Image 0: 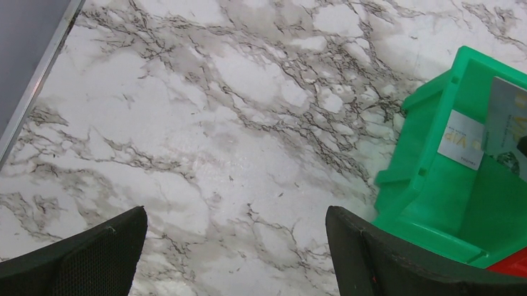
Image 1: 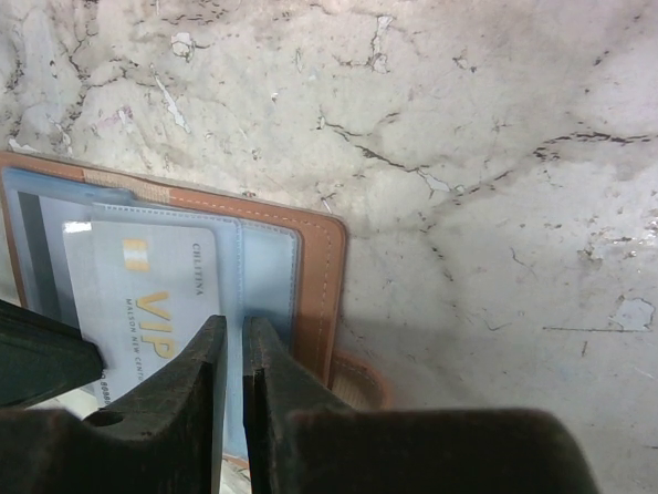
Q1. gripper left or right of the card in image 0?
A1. Left

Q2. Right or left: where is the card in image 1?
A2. Left

